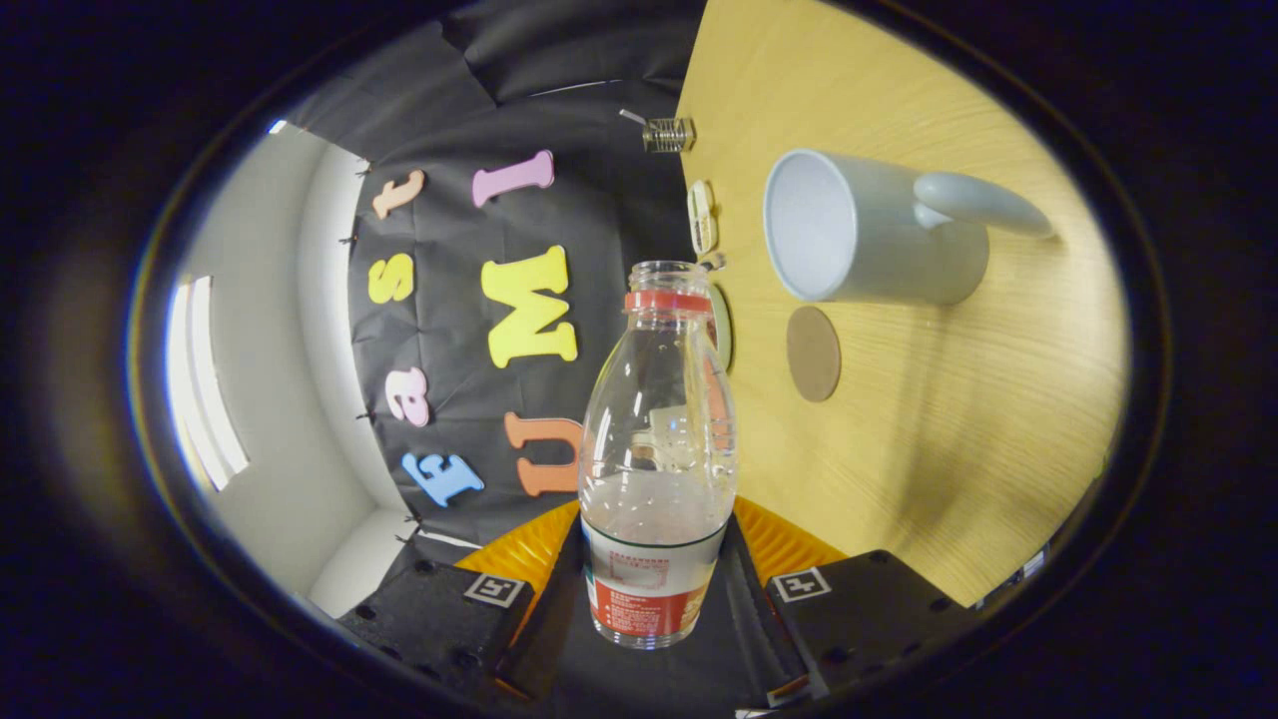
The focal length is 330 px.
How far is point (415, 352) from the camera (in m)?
0.928
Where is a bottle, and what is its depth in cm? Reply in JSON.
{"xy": [659, 442], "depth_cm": 9.9}
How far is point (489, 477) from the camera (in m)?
1.003
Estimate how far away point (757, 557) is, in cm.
8.6
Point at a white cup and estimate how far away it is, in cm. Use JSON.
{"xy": [876, 236], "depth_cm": 8.2}
